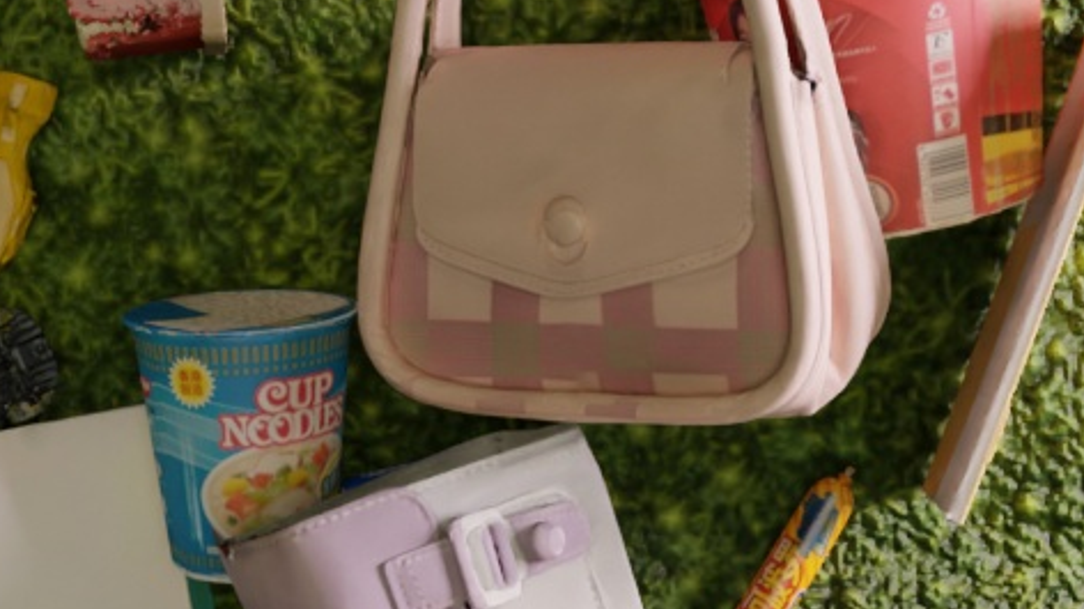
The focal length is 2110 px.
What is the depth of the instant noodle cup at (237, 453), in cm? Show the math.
Edge pixels: (226, 290), (226, 580)
True size ≈ 12.1 cm
Apparent size = 580 - 290 = 290 px
Depth = focal length * true size / apparent size = 2110 * 12.1 / 290 = 88.0 cm
